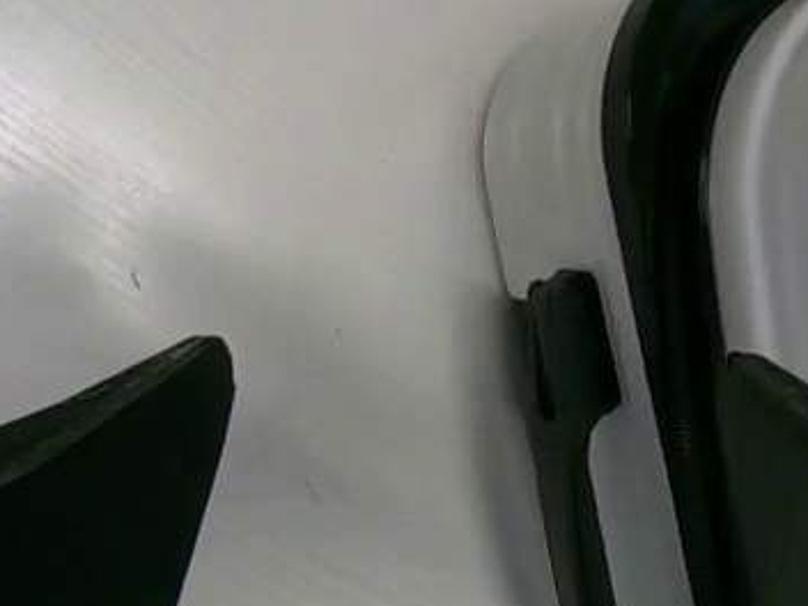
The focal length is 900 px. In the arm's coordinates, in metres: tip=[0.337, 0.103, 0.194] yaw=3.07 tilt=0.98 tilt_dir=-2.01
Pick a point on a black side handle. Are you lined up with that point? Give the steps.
Black side handle: pixel (570, 393)
Going straight down, the gripper lands at: (230, 319)
Offset right in the image ≈ 0.090 m
Offset up in the image ≈ -0.022 m
Image right, in the arm's axes = (cos(yaw), sin(yaw)) = (cos(3.07), sin(3.07)) = (-0.997, 0.072)
Image up, in the arm's axes = (-sin(yaw), cos(yaw)) = (-0.072, -0.997)
Move = offset right × image right + offset up × image up = 0.090 × (-0.997, 0.072) + (-0.022) × (-0.072, -0.997) = (-0.088, 0.028) m
Goal = tip + move = (0.337, 0.103) + (-0.088, 0.028) = (0.249, 0.131) m
Distance to move = √((-0.088)² + 0.028²) = 0.092 m
Lined up (within 0.02 m)? 0.092 ≥ 0.02, so no
